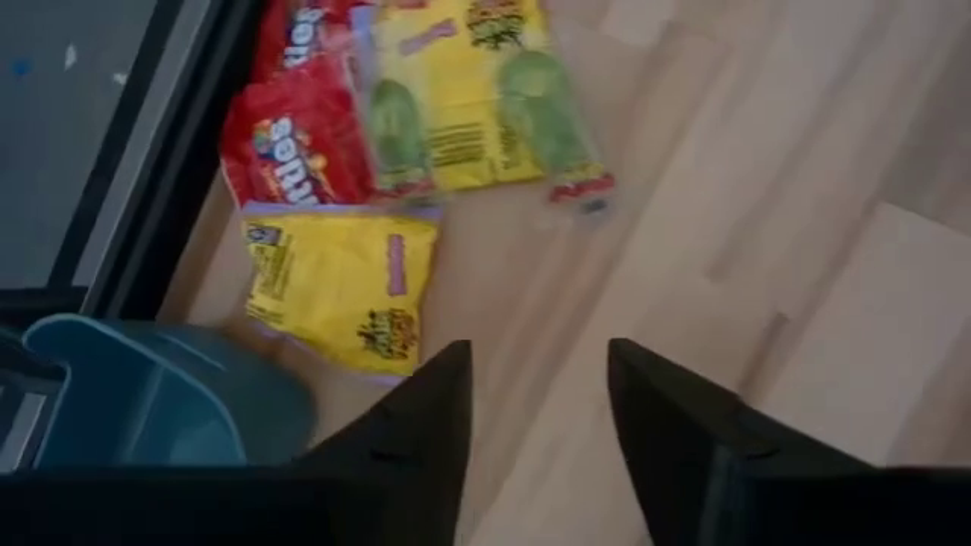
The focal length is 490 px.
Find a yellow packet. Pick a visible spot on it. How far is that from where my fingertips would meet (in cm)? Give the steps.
Where the fingertips would meet: at (534, 363), depth ~ 11.0 cm
Yellow packet: at (337, 281), depth ~ 19.5 cm
Ahead = object depth - fingertip depth = 19.5 - 11.0 = 8.5 cm
Right of the fingertips ~ -7.0 cm
Down from the fingertips ~ -1.7 cm
Distance = sqrt(ahead**2 + right**2 + down**2) = sqrt(8.5**2 + (-7.0)**2 + (-1.7)**2) = 11.1 cm
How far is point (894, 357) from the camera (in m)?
0.170
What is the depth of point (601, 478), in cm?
19.1
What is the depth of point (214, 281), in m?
0.227
